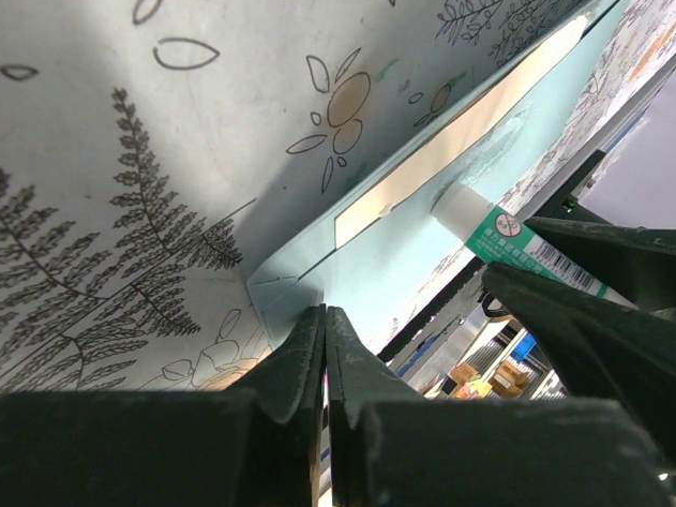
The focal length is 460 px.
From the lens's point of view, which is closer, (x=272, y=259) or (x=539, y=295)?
(x=272, y=259)

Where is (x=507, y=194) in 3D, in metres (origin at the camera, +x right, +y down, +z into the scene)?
(0.100, -0.035, 0.274)

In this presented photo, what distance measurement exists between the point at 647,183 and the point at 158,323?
780 mm

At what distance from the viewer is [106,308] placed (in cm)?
7.7

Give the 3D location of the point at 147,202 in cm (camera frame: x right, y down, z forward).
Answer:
(-2.9, -0.8, 7.0)

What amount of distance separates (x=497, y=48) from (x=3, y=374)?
143mm

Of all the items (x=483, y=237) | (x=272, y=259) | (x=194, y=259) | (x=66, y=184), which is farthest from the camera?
(x=483, y=237)

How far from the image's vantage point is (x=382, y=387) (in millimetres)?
82

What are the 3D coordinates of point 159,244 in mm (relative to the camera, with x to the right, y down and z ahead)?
(-31, -1, 78)

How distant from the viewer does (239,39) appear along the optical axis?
65 millimetres

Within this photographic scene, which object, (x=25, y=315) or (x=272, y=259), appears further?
(x=272, y=259)

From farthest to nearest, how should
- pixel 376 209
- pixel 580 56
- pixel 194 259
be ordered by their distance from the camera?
pixel 580 56
pixel 376 209
pixel 194 259

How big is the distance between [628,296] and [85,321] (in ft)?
0.551

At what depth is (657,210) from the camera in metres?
0.694

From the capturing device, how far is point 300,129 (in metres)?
0.088

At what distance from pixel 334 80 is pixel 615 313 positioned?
0.106 metres

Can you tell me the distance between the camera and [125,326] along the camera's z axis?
84 mm

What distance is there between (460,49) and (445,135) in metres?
0.029

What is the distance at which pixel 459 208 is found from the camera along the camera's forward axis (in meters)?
0.170

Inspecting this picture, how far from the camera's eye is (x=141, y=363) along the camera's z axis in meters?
0.095

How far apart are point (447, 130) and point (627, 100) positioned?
0.393 metres

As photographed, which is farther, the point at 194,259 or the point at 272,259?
the point at 272,259

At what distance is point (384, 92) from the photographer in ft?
0.338
